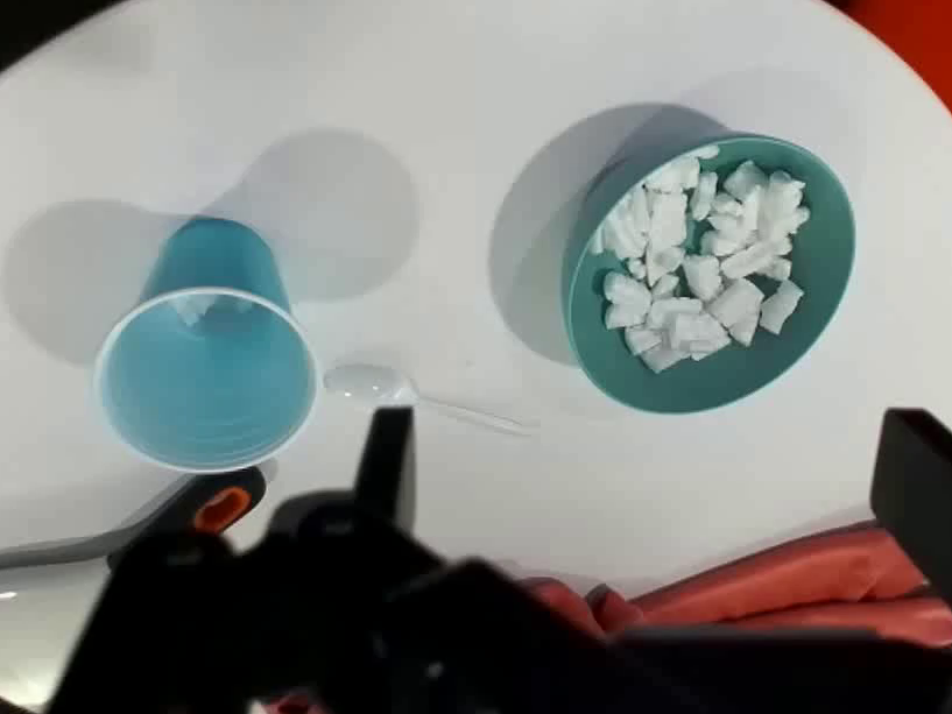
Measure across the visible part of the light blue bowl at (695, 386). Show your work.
Real span ≈ 16.6 cm
Edge pixels: (564, 298), (853, 250)
Span in the image = √((853 − 564)² + (298 − 250)²) = 293 px
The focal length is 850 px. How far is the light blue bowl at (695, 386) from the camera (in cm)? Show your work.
Distance = focal length × real span ÷ span in the image = 850 × 16.6 ÷ 293 = 48.2 cm
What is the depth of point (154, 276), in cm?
39.6
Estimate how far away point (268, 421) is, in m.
0.405
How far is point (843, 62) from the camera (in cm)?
49.2
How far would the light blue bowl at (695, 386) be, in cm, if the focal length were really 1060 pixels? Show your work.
Distance = focal length × real span ÷ span in the image = 1060 × 16.6 ÷ 293 = 60.1 cm
